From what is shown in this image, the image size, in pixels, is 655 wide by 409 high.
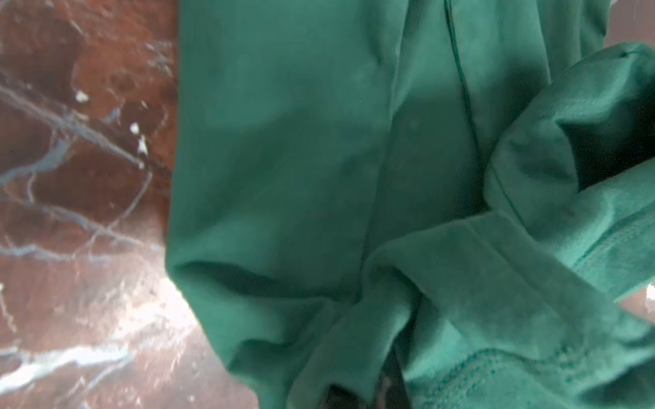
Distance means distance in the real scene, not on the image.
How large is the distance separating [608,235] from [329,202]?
0.12m

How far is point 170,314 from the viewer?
0.14 meters

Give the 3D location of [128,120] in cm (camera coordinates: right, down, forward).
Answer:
(-6.3, -2.6, 11.9)

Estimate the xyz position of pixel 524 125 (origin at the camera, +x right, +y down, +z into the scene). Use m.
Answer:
(0.092, -0.034, 0.150)

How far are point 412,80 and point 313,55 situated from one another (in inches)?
1.81

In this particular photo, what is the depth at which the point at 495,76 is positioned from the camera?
15.7cm

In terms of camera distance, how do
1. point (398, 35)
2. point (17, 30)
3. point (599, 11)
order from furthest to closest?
point (599, 11) → point (398, 35) → point (17, 30)

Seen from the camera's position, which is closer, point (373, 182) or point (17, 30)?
point (17, 30)

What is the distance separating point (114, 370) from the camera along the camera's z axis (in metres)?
0.14

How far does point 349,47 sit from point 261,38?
0.03 m

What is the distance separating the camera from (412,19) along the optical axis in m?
0.13

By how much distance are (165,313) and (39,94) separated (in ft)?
0.26

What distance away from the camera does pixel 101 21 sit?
108mm

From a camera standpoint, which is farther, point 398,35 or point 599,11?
point 599,11

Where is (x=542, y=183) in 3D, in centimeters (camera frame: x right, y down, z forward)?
(10.0, -0.9, 15.0)

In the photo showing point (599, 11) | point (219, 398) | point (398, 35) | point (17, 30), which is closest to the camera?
point (17, 30)

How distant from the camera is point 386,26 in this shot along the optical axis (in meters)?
0.13

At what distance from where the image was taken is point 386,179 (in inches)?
6.03

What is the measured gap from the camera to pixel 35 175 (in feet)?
0.38

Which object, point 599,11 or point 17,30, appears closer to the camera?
point 17,30

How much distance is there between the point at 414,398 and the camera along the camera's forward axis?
101mm

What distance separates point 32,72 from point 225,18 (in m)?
0.06
